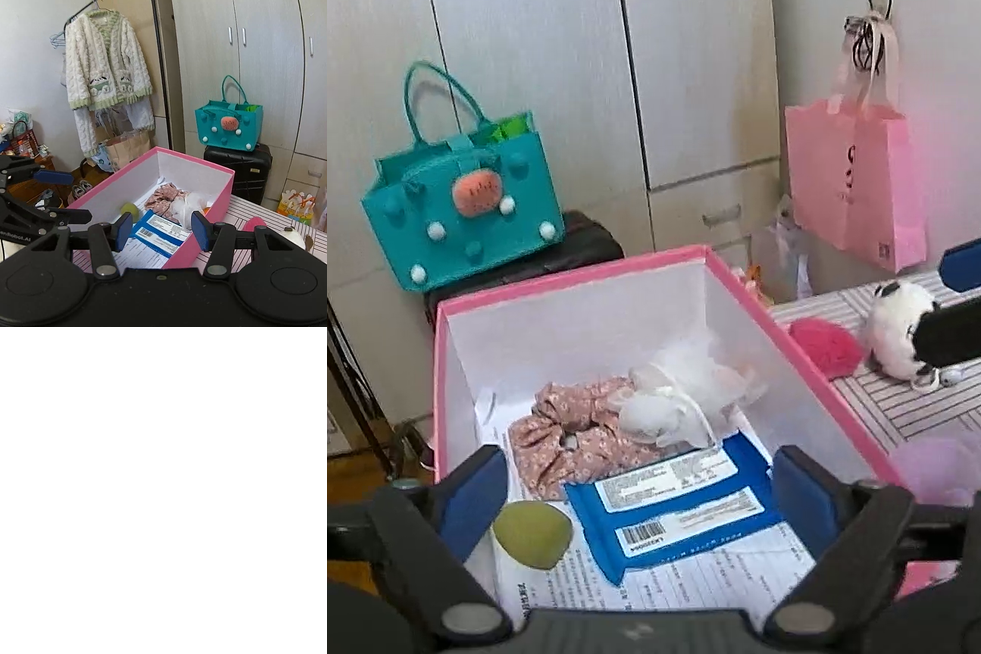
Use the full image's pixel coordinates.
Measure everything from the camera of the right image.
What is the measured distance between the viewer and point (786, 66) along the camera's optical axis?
1.165m

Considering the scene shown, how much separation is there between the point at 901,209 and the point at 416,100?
2.820ft

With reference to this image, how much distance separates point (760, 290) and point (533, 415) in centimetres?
105.1

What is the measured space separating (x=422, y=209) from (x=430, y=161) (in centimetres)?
8.4

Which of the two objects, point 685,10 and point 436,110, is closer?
point 436,110

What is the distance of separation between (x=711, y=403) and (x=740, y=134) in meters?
0.985

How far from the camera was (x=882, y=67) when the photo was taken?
0.836 m

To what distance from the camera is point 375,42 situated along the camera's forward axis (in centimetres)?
80.6

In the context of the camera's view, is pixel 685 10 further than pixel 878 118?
Yes

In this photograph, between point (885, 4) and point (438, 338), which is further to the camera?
point (885, 4)

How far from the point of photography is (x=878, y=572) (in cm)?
7.1

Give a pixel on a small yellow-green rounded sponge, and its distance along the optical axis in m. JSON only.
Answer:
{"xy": [530, 535], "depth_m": 0.321}

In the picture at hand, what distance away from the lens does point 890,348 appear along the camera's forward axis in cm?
41.6

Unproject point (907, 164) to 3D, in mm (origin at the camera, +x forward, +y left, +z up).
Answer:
(832, -416, 263)

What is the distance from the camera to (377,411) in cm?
126.3

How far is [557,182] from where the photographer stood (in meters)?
1.095

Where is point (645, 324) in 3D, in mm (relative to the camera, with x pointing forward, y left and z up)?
(438, 6, 2)

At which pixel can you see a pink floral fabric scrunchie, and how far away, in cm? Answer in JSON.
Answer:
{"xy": [569, 432], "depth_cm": 39.3}

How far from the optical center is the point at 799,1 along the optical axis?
103.5 centimetres
